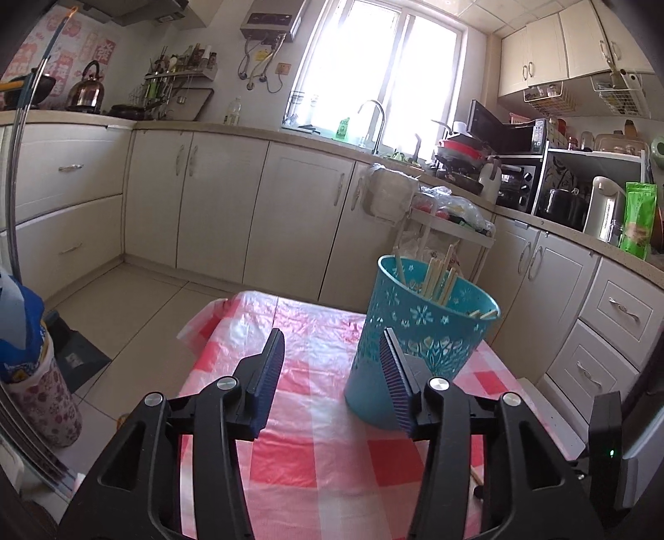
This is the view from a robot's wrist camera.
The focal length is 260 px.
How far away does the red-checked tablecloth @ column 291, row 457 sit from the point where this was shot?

17.7 centimeters.

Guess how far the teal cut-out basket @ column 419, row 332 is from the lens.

18.5 centimeters.

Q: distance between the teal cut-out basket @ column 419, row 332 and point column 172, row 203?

122.3 centimeters.

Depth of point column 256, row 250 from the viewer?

112.8 centimeters.

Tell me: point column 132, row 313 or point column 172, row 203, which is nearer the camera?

Point column 132, row 313.

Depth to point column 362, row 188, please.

103.0 centimeters.

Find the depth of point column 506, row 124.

123.1 centimeters.

